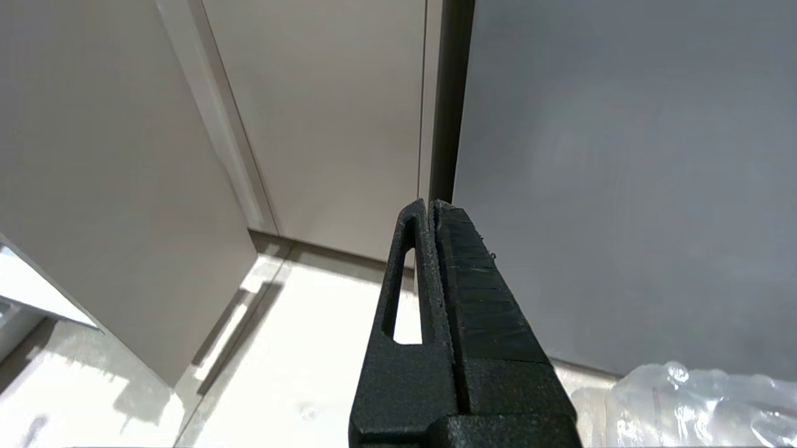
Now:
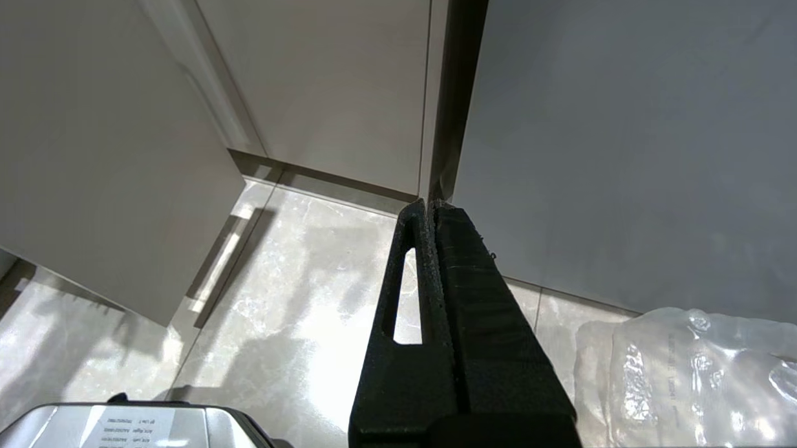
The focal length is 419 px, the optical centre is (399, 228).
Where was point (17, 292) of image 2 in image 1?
[27, 361]
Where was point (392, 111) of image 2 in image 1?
[390, 188]
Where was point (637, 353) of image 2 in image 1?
[630, 418]
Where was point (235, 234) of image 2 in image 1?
[243, 305]
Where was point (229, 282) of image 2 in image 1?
[234, 350]
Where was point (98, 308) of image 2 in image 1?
[104, 376]
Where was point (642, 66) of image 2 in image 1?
[582, 141]
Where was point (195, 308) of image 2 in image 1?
[199, 375]
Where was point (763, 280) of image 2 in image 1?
[725, 329]
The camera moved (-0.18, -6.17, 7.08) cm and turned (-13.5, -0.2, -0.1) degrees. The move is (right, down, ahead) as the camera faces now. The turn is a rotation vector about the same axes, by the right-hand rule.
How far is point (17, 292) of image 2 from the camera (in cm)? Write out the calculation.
Same point in image 1: (27, 361)
Lens distortion: small
With the camera's turn undone = (27, 361) rotated by (13.5, 0.2, 0.1) degrees = (46, 257)
Parallax in y = 257 - 292 = -35 px
Pixels from centre = 257 - 228 = 29 px
Depth = (focal length * move down - pixels from centre * move ahead) / parallax = (419 * (-6.17) - 29 * 7.08) / (-35) = (-2585.23 - 205.32) / (-35) = -2790.55 / (-35) = 79.7 cm
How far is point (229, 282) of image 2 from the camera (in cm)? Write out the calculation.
Same point in image 1: (234, 350)
Lens distortion: small
With the camera's turn undone = (234, 350) rotated by (13.5, 0.2, 0.1) degrees = (242, 248)
Parallax in y = 248 - 282 = -34 px
Pixels from centre = 248 - 228 = 20 px
Depth = (focal length * move down - pixels from centre * move ahead) / parallax = (419 * (-6.17) - 20 * 7.08) / (-34) = (-2585.23 - 141.6) / (-34) = -2726.83 / (-34) = 80.2 cm
